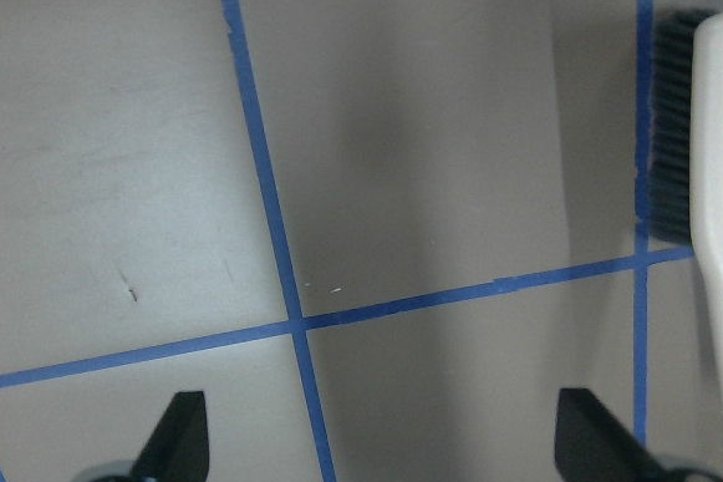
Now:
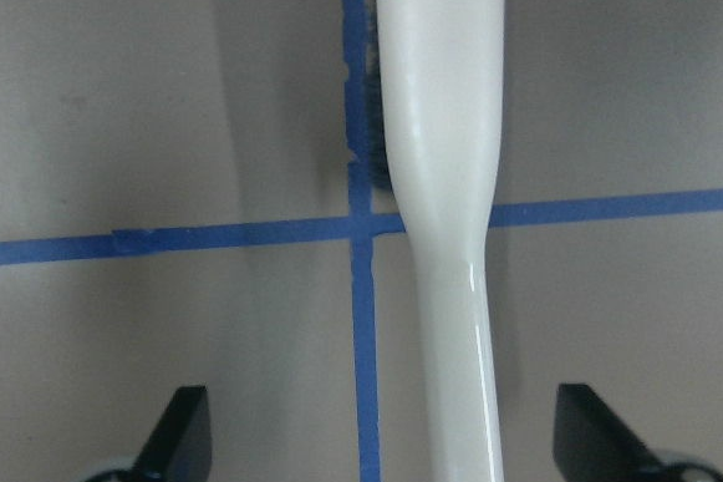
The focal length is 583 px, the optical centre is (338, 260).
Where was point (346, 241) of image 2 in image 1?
[631, 270]
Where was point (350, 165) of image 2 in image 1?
[636, 225]
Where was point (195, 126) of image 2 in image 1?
[545, 214]
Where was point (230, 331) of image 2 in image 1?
[558, 332]
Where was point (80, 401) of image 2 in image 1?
[466, 383]
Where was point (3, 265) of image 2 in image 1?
[428, 306]
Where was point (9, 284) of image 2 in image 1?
[431, 317]
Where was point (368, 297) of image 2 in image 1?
[643, 302]
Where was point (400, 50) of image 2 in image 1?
[709, 179]
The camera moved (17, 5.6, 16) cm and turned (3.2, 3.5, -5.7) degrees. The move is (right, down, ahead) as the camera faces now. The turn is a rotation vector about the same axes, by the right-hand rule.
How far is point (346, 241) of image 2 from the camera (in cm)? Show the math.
Same point in image 1: (631, 270)
Lens distortion: small
Without the rotation = (631, 270) rotated by (-3.2, -3.5, 5.7) degrees = (585, 329)
Disparity in x = 585 - 346 = 239 px
Pixels from centre = 585 - 338 = 247 px
Depth = (focal length * move right - pixels from centre * move ahead) / disparity = (583 * 17 - 247 * 16) / 239 = (9911 - 3952) / 239 = 5959 / 239 = 24.9 cm
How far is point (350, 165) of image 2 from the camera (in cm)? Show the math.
Same point in image 1: (636, 225)
Lens distortion: small
Without the rotation = (636, 225) rotated by (-3.2, -3.5, 5.7) degrees = (593, 285)
Disparity in x = 593 - 350 = 243 px
Pixels from centre = 593 - 338 = 255 px
Depth = (focal length * move right - pixels from centre * move ahead) / disparity = (583 * 17 - 255 * 16) / 243 = (9911 - 4080) / 243 = 5831 / 243 = 24.0 cm
